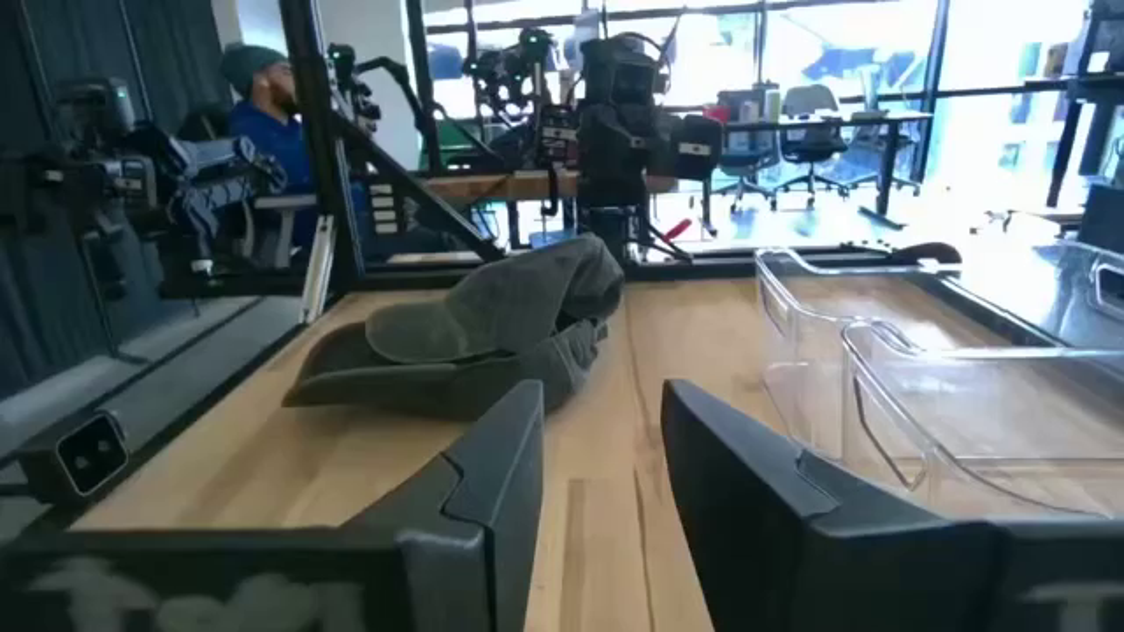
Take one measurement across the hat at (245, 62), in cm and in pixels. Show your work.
Real size ≈ 15.5 cm
Edges: (228, 79), (263, 47)
Size in pixels = √((263 − 228)² + (79 − 47)²) = 47 px
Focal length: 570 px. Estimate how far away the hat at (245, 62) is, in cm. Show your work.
Depth = focal length × real size / size in pixels = 570 × 15.5 / 47 = 188.0 cm
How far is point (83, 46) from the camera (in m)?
2.306
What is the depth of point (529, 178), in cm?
178.6
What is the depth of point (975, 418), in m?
0.417
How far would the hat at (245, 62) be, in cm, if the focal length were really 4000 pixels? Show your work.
Depth = focal length × real size / size in pixels = 4000 × 15.5 / 47 = 1319.1 cm
